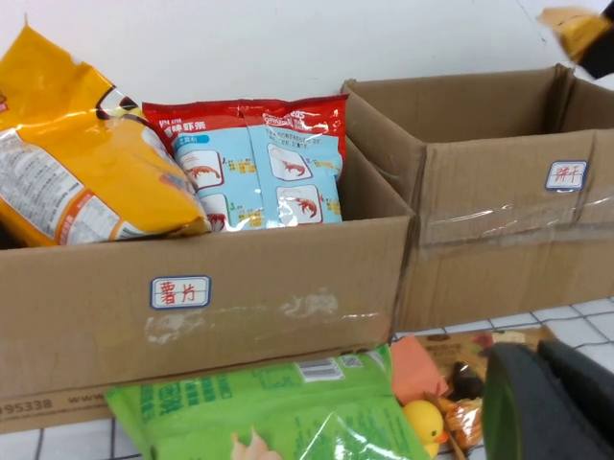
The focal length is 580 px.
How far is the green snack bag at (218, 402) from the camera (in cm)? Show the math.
Actual size ≈ 19.2 cm
Edges: (108, 402), (397, 402)
Size in the image = 397 - 108 = 289 px
Distance from the camera = focal length × actual size / size in the image = 580 × 19.2 / 289 = 38.5 cm
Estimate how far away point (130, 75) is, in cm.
52.9
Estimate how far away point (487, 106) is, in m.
0.632
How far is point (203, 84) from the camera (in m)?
0.552
